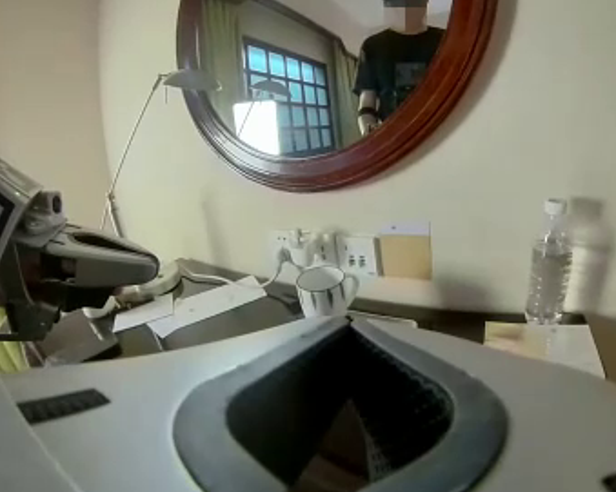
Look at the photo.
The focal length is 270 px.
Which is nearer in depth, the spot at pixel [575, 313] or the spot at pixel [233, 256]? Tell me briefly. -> The spot at pixel [575, 313], it seems.
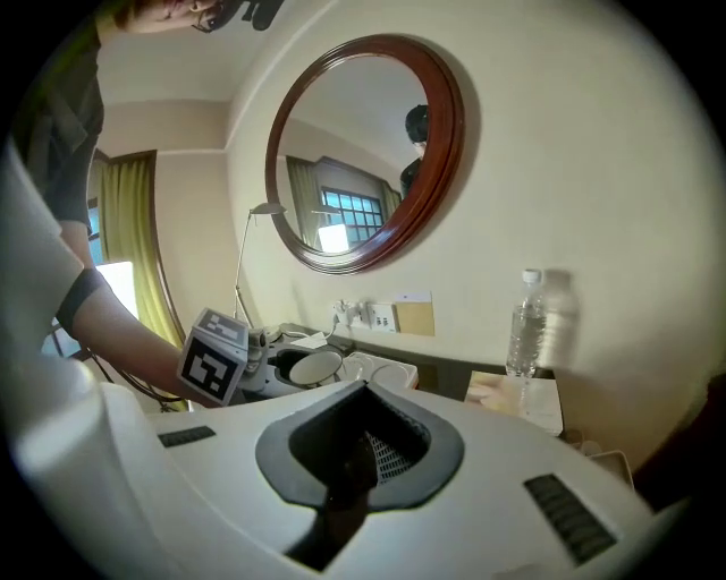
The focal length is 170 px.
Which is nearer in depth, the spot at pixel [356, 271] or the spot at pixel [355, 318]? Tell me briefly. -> The spot at pixel [356, 271], it seems.
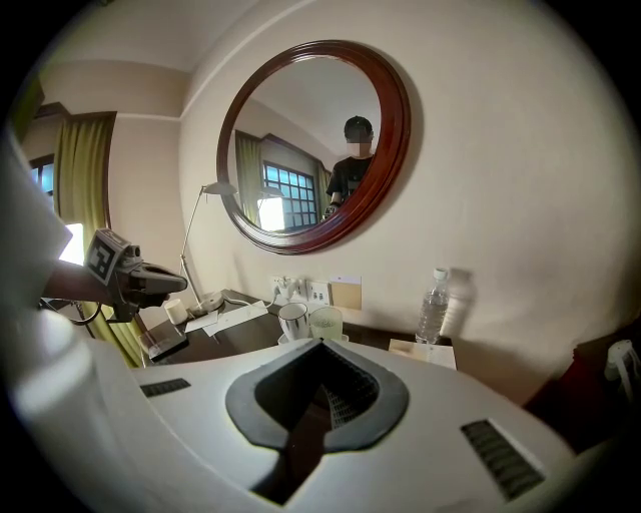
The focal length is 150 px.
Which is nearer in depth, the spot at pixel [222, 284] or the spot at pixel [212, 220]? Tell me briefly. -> The spot at pixel [212, 220], it seems.
